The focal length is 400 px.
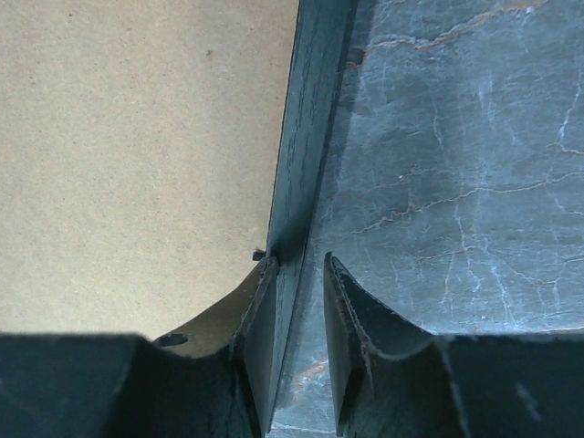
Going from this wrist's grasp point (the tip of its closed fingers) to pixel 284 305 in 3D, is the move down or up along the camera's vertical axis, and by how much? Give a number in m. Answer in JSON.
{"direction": "down", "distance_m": 0.020}

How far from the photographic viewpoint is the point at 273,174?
0.479 ft

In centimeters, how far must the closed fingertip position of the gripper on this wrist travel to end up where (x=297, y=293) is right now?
3.1

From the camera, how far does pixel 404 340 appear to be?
71 millimetres

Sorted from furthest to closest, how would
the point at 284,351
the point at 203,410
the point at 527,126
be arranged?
the point at 284,351 > the point at 527,126 > the point at 203,410

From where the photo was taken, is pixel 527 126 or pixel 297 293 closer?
pixel 527 126

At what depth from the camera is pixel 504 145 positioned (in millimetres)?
128

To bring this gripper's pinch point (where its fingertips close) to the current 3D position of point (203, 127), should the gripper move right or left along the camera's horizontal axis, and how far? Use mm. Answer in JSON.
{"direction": "left", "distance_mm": 35}

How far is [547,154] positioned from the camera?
0.126 metres

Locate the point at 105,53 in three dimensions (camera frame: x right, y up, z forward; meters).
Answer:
(-0.064, 0.057, 0.137)

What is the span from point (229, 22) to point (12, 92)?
89 mm

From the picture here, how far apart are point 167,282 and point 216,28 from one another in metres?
0.109

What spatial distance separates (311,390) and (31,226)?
15.6 centimetres

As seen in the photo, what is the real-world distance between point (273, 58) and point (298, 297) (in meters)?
0.101

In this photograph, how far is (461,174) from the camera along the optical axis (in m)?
0.136

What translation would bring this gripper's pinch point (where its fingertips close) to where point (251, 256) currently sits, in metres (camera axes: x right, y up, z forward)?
(-0.020, 0.002, 0.015)

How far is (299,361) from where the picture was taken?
0.650 feet

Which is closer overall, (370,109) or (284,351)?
(370,109)

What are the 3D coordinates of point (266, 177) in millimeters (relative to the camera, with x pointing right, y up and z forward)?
(-9, 15, 147)

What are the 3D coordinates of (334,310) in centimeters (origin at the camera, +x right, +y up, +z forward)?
(1.1, -2.4, 10.3)

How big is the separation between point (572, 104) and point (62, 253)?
209mm

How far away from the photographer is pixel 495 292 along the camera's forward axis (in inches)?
6.10

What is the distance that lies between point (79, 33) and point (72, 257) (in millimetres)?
99

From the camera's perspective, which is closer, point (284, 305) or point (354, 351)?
point (354, 351)

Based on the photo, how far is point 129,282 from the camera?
7.26 inches

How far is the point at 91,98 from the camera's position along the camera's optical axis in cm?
14.5

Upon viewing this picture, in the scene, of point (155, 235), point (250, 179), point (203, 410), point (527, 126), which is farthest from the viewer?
point (155, 235)
